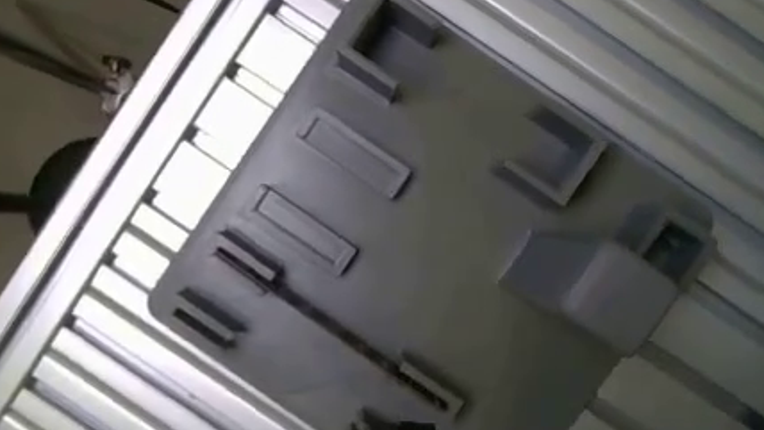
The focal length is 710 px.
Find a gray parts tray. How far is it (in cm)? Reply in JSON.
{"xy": [431, 245], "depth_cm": 35.7}
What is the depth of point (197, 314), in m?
0.339
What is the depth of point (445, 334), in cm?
36.0
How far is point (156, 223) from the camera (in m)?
0.369
